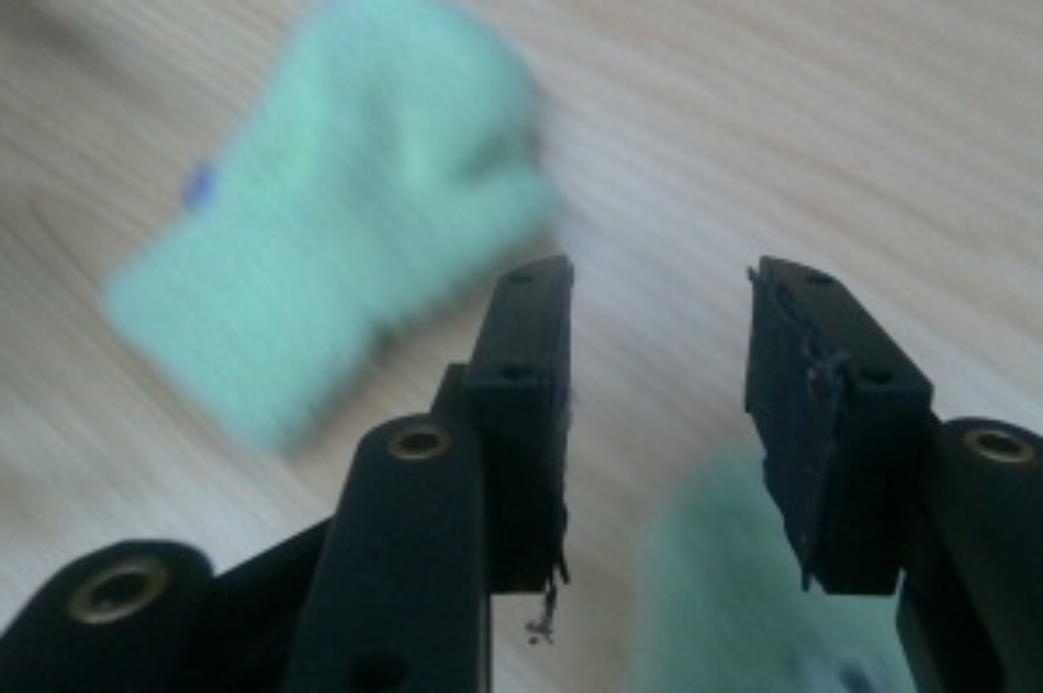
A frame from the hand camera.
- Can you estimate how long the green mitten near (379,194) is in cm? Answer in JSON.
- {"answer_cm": 10.8}
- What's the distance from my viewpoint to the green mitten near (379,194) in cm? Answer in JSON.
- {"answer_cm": 17.1}
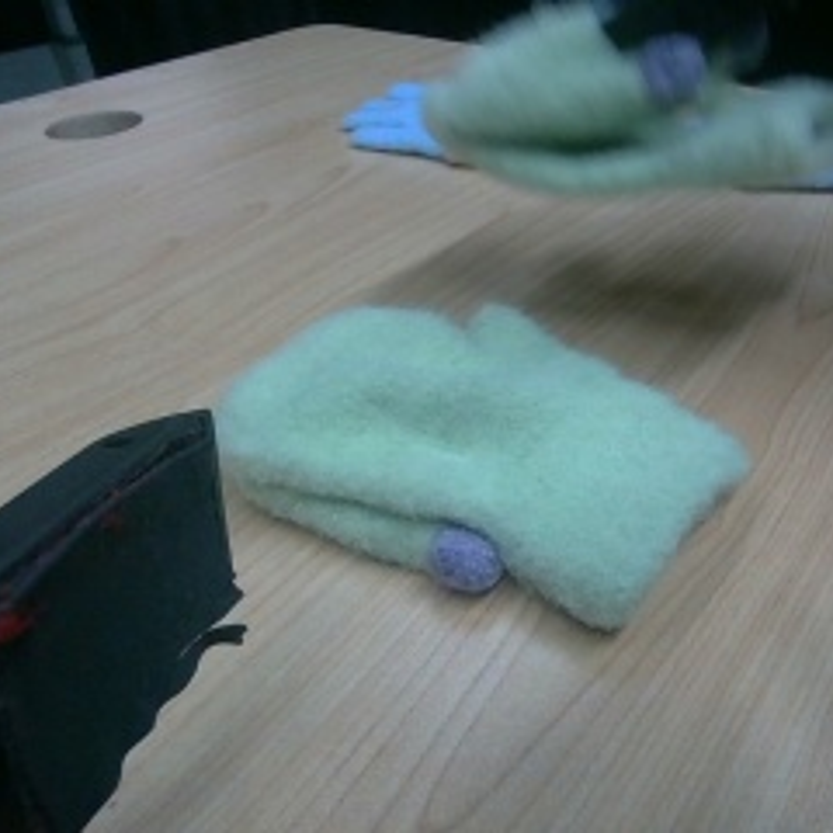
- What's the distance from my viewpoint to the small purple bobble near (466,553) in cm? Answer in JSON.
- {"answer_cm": 15.0}
